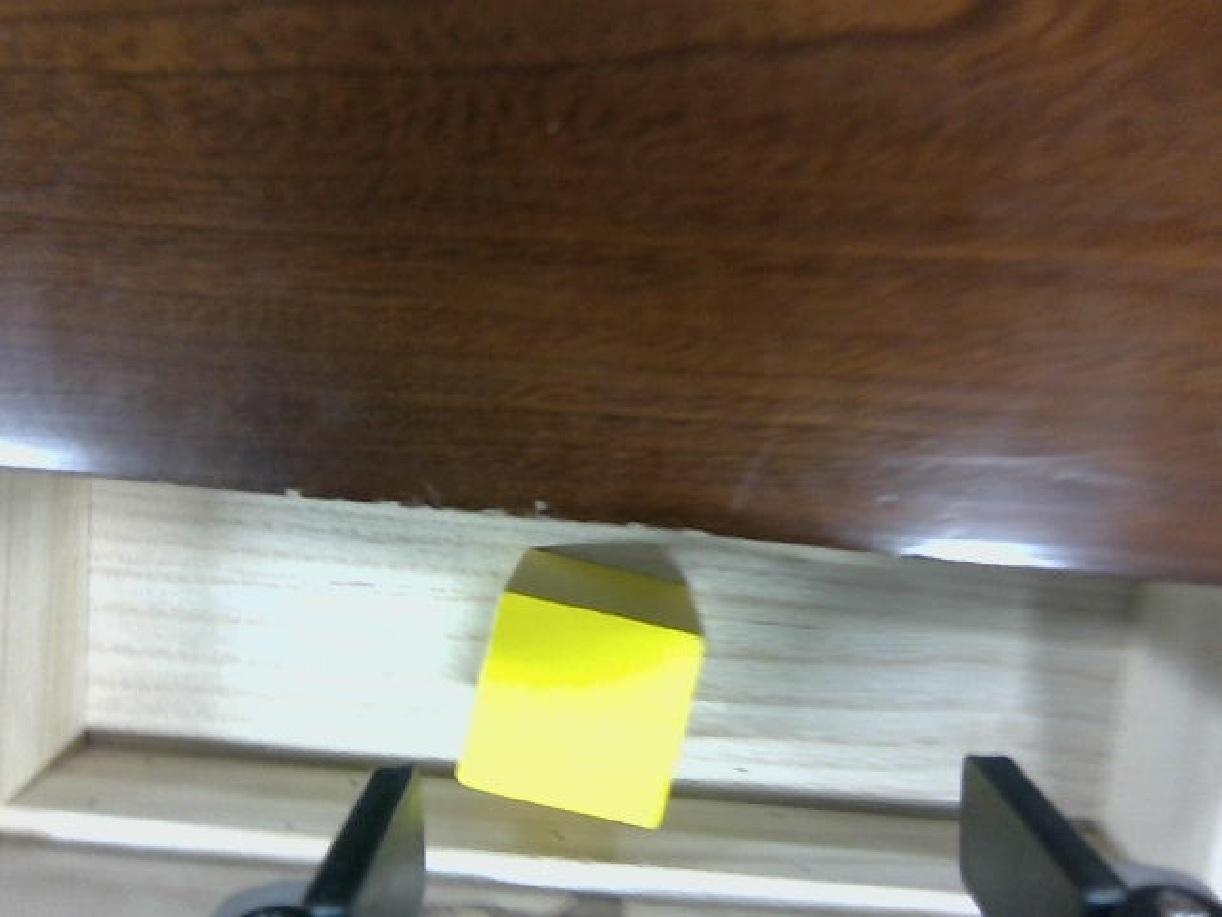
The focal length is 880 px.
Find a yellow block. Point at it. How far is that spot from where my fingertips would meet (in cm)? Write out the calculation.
Where the fingertips would meet: pixel (684, 778), depth ≈ 16.0 cm
Yellow block: pixel (592, 667), depth ≈ 21.3 cm
Forward = object depth − fingertip depth = 21.3 − 16.0 = 5.3 cm
Right of the fingertips ≈ -1.8 cm
Down from the fingertips ≈ -0.8 cm
Straight-line distance = √(forward² + right² + down²) = √(5.3² + (-1.8)² + (-0.8)²) = 5.7 cm
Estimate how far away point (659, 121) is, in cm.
15.8
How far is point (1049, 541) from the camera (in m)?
0.163
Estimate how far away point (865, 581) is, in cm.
24.5
